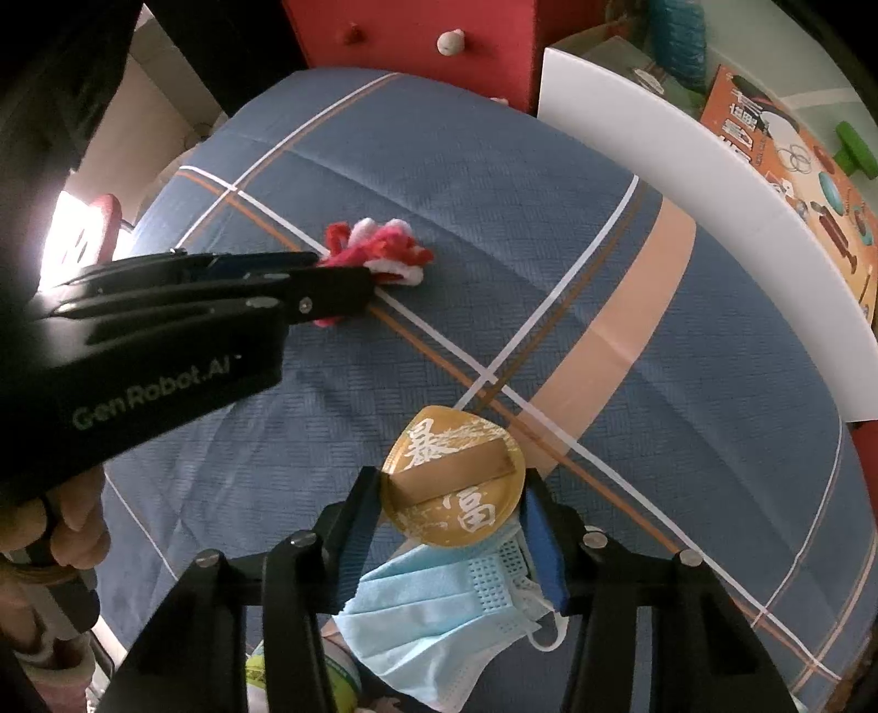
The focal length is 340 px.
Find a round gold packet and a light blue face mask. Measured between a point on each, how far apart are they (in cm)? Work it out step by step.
Round gold packet: pixel (459, 518), depth: about 10.6 cm
Light blue face mask: pixel (428, 617), depth: about 10.5 cm
Difference in the image plane: about 4.4 cm
Depth difference = 10.6 - 10.5 = 0.1 cm
Distance = sqrt(difference in the image plane^2 + depth difference^2) = sqrt(4.4^2 + 0.1^2) = 4.4 cm
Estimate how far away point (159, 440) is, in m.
0.14
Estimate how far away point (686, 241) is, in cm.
14.0
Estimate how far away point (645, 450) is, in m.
0.13
